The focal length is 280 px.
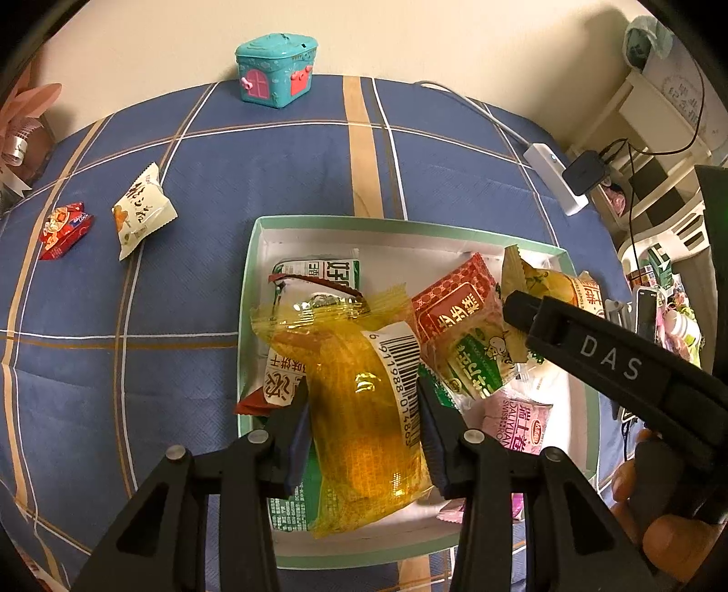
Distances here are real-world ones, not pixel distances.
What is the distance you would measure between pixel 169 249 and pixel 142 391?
11.5cm

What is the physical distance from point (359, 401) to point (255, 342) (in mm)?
99

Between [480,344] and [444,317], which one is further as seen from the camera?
[444,317]

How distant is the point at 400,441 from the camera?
0.092 m

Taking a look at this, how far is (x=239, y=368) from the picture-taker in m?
0.146

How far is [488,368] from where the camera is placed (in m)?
0.161

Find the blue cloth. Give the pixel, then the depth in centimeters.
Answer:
(136,318), 16.5 centimeters

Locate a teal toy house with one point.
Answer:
(275, 73)

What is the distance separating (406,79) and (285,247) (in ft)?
1.204

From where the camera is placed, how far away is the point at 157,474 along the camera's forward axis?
0.051m

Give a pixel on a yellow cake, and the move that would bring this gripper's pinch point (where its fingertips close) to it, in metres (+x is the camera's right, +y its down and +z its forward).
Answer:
(359, 410), offset (-0.001, -0.001, -0.038)

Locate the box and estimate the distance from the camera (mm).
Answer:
(245, 291), 161 mm

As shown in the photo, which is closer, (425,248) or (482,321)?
(482,321)

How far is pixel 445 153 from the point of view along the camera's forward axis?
27.3 cm

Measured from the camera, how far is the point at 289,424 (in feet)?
0.265

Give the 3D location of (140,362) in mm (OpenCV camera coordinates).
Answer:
(-166, 37, 158)

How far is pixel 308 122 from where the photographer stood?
252 millimetres

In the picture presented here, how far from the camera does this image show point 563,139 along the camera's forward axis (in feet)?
1.344

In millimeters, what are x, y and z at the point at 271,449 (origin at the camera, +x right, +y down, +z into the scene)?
(-26, 39, 70)

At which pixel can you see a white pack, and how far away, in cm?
[140,211], 17.3 cm

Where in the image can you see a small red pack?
(63, 230)

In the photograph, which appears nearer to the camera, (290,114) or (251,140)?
(251,140)

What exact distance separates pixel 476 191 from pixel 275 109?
0.251m
